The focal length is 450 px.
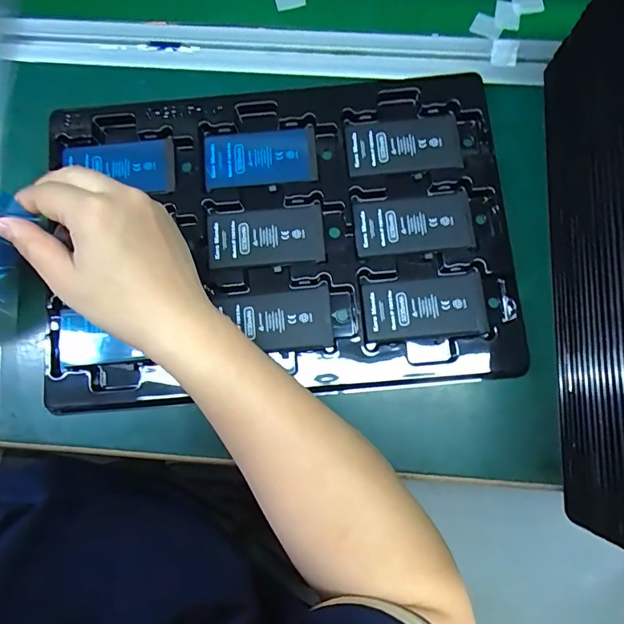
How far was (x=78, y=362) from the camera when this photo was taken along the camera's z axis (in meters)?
0.318

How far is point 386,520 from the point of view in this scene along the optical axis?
9.50 inches

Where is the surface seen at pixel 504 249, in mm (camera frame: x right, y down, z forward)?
(138, -45, 322)

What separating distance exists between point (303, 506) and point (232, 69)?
0.333 metres

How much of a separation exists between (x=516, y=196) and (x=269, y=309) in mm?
198

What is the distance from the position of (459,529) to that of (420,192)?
87.5 centimetres

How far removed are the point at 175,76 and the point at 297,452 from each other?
31.9 centimetres

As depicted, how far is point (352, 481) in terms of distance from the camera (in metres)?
0.245

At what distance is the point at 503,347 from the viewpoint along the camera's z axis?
310 mm

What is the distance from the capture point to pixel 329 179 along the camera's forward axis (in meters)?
0.334

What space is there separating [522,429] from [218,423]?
20.4cm

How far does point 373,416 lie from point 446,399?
51 mm

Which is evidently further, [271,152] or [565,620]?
[565,620]

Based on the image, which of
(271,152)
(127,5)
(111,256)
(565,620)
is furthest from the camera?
(565,620)

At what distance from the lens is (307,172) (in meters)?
0.334

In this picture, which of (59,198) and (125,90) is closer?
(59,198)

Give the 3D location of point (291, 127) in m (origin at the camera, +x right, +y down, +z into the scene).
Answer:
(-0.016, -0.141, 0.344)

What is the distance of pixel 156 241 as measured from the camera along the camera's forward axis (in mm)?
251

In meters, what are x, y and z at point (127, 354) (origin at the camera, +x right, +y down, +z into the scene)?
(-0.132, 0.031, 0.322)

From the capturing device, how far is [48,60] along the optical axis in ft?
1.224

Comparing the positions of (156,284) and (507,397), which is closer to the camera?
(156,284)

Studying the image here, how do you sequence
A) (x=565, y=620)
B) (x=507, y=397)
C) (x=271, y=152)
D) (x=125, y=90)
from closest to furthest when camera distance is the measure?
(x=507, y=397) < (x=271, y=152) < (x=125, y=90) < (x=565, y=620)

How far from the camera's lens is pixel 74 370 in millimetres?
317
